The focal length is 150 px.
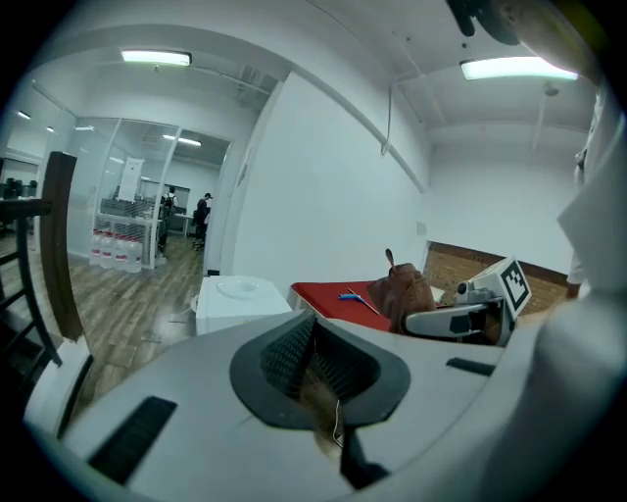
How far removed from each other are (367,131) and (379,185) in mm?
490

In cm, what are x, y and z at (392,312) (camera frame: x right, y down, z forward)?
(9.5, 7.9, 15.9)

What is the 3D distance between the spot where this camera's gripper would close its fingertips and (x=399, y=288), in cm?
10.8

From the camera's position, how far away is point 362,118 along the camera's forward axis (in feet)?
3.146

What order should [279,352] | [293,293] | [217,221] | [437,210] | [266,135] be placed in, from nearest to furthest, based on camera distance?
[279,352]
[266,135]
[293,293]
[437,210]
[217,221]

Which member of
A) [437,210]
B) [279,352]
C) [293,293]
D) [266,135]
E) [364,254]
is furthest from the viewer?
[437,210]

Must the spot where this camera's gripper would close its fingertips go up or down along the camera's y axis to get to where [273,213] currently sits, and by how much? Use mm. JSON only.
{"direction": "up", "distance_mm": 248}

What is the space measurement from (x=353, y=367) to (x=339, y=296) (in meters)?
0.898

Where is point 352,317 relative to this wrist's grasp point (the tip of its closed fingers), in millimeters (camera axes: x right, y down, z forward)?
(194, 316, 617)

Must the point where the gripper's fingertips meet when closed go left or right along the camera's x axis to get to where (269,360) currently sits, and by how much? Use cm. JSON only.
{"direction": "left", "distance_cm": 3.0}

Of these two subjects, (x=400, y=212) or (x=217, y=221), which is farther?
(x=217, y=221)

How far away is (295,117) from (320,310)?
116.5 cm

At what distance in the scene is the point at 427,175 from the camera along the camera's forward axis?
170.2 centimetres

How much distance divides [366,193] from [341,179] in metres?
0.282

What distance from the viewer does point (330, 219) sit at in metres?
1.010

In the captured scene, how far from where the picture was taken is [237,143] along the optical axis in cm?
210.9

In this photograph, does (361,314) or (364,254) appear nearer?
(361,314)

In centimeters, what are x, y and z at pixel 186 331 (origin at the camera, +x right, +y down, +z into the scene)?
(-111.7, 74.2, 95.2)

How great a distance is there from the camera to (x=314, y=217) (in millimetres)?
946

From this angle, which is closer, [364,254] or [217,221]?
[364,254]

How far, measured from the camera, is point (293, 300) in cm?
94.8

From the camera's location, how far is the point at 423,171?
1.634 meters

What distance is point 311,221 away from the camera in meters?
0.939

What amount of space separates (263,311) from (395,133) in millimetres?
1903

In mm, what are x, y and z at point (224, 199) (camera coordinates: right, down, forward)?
(-1512, -816, 2226)

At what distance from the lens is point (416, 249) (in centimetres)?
179.8

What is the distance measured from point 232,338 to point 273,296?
52.8 centimetres
